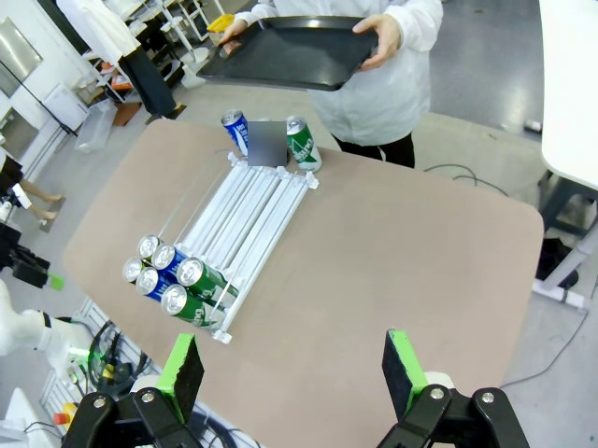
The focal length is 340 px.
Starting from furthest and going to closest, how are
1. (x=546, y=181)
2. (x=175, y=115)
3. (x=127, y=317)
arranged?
(x=175, y=115) > (x=546, y=181) > (x=127, y=317)

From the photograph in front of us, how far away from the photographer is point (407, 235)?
0.599m

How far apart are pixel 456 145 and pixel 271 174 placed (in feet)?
4.470

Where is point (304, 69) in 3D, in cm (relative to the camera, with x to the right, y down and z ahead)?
(0.9, -30.8, 59.4)

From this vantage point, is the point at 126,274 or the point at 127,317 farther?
the point at 127,317

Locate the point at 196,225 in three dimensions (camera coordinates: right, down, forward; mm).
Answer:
(-237, -16, 762)

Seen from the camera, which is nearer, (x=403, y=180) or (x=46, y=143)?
(x=403, y=180)

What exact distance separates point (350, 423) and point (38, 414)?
1.071 metres

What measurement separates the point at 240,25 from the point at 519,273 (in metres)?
0.793

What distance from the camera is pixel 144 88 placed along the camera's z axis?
2.241m

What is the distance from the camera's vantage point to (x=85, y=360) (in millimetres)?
829

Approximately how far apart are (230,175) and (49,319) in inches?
26.35

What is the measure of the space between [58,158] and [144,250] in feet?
12.451

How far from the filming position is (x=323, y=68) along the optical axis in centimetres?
57.5

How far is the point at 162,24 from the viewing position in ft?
8.799

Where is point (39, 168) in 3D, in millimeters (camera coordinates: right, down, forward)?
(-3268, -805, 3348)

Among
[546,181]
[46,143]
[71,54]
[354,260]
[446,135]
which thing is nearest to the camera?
[354,260]

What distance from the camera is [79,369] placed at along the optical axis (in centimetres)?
80.6

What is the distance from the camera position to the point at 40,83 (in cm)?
292.0

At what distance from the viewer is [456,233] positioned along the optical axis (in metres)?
0.571

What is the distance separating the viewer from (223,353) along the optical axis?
1.986 ft

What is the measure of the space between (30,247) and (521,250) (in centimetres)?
377.8
